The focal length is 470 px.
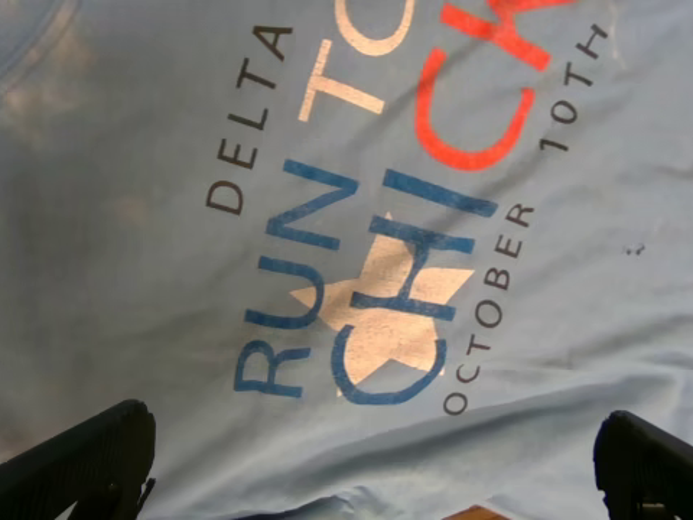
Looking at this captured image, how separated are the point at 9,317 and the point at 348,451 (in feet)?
0.522

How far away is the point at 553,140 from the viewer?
0.698 ft

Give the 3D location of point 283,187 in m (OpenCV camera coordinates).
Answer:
(-0.025, -0.030, 0.194)

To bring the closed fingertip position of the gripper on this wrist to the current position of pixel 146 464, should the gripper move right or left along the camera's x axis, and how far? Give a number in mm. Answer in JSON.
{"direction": "left", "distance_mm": 46}

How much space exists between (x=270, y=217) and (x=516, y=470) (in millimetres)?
206

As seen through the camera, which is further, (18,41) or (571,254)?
(571,254)

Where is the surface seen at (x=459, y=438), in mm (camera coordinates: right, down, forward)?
(62, 98, 253)

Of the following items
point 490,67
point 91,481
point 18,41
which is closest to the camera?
point 91,481

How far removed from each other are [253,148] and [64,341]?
108 mm

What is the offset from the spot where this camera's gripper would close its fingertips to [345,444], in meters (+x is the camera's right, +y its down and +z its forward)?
(-0.006, 0.059, 0.142)

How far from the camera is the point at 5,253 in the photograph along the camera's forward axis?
0.180m

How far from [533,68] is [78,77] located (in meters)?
0.179

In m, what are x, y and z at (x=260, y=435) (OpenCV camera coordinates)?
(-0.040, 0.083, 0.225)

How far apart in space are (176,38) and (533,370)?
229mm

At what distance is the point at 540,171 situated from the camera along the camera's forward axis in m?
0.216

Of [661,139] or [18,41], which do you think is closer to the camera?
[18,41]

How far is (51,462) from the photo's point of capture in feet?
0.227

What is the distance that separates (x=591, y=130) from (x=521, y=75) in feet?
0.153

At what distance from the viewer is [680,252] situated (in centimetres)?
24.9

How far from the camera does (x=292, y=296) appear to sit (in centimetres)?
20.9

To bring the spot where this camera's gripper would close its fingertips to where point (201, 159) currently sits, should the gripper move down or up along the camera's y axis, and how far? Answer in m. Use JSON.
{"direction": "up", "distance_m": 0.072}

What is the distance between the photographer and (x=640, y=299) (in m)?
0.252

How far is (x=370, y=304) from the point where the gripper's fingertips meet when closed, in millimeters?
123

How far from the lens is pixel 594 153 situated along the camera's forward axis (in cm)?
21.9

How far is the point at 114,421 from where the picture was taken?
0.084 meters

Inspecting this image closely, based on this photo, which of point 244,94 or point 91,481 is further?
point 244,94

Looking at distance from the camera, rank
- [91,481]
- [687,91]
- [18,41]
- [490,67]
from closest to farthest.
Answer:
[91,481]
[18,41]
[490,67]
[687,91]
